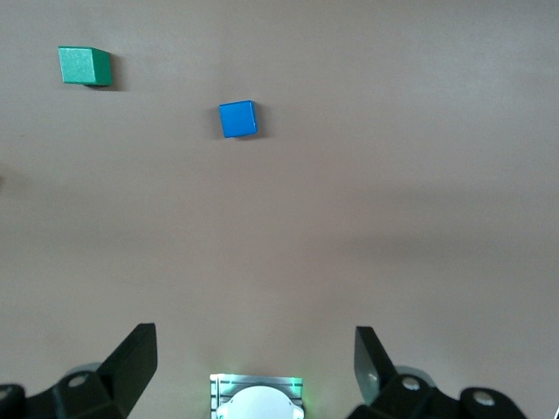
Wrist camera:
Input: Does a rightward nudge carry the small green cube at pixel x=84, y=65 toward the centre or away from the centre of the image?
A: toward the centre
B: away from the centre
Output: A
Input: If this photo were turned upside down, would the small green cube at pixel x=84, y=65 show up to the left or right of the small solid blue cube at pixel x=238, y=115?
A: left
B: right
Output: B
